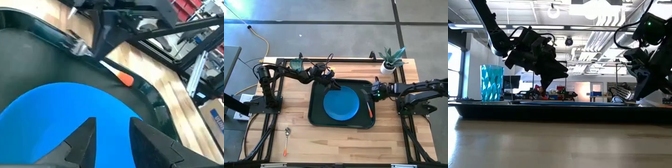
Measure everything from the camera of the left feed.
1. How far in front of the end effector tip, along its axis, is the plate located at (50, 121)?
About 97 mm.
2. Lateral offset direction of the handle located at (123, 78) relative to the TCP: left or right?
Right.
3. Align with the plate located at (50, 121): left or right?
Left.
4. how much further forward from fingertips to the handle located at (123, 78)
About 274 mm.
